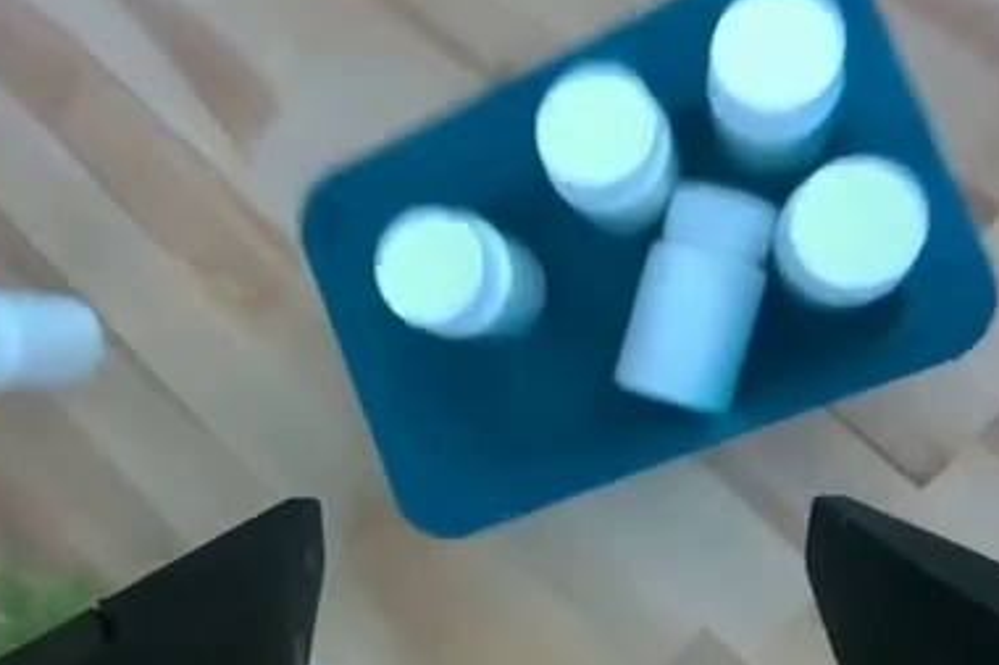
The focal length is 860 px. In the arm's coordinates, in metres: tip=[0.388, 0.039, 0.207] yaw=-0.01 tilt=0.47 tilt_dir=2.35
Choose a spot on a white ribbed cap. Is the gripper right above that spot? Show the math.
White ribbed cap: pixel (858, 214)
Going straight down, the gripper lands at: (733, 432)
Offset right in the image ≈ 0.036 m
Offset up in the image ≈ 0.064 m
Image right, in the arm's axes = (cos(yaw), sin(yaw)) = (cos(-0.01), sin(-0.01)) = (1.000, -0.010)
Image up, in the arm's axes = (-sin(yaw), cos(yaw)) = (0.010, 1.000)
Move = offset right * image right + offset up * image up = 0.036 * (1.000, -0.010) + 0.064 * (0.010, 1.000) = (0.037, 0.064) m
Target = tip + move = (0.388, 0.039) + (0.037, 0.064) = (0.425, 0.103) m
Length of the move = sqrt(0.037^2 + 0.064^2) = 0.074 m
Lined up (within 0.02 m)? 0.074 >= 0.02, so no
